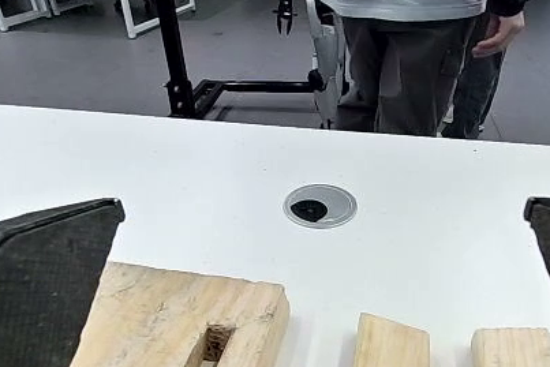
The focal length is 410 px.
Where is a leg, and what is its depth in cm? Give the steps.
Position in the image: (427, 49)
Edges: (381, 73), (456, 77)
Size in pixels = √((456 − 381)² + (77 − 73)²) = 75 px
Physical size ≈ 16.4 cm
Depth = focal length × physical size ÷ size in pixels = 410 × 16.4 ÷ 75 = 89.7 cm
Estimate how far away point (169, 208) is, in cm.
33.0
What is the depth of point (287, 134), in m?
0.437
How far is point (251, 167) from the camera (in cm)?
38.2
